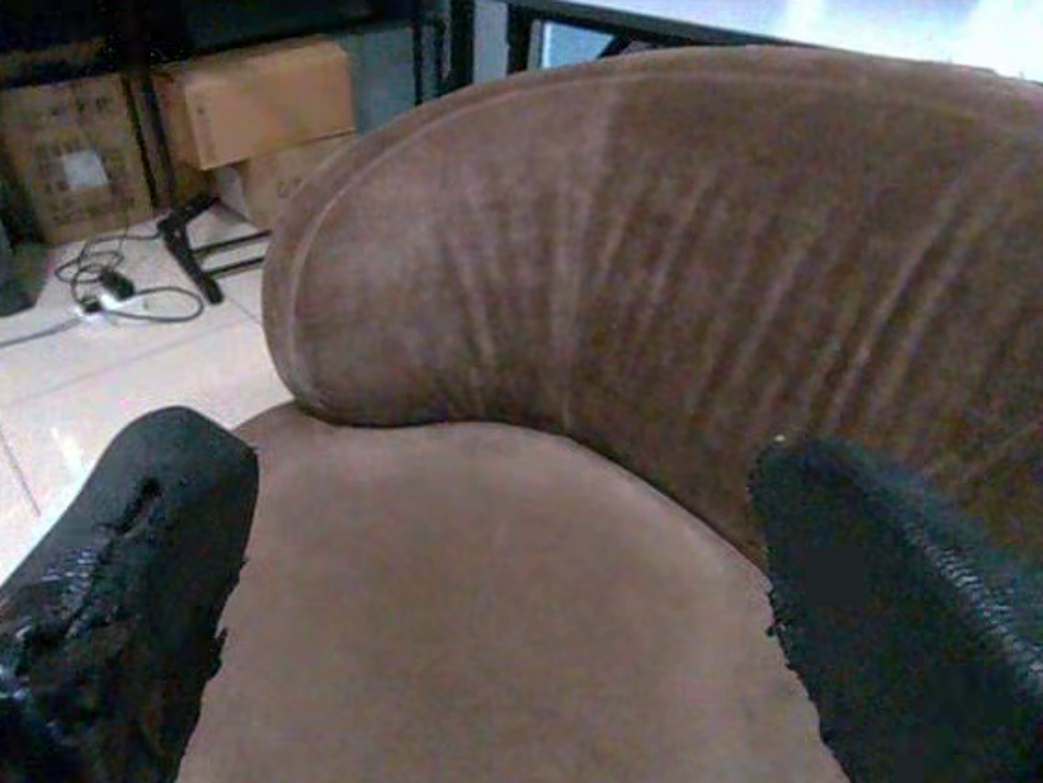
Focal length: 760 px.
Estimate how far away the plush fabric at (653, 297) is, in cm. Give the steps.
Real size ≈ 39.8 cm
Endpoints: (653, 53), (653, 482)
Size in pixels = 482 − 53 = 429 px
Depth = focal length × real size ÷ size in pixels = 760 × 39.8 ÷ 429 = 70.5 cm
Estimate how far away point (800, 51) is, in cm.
65.4
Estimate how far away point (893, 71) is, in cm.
59.0
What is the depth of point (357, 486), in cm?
68.8
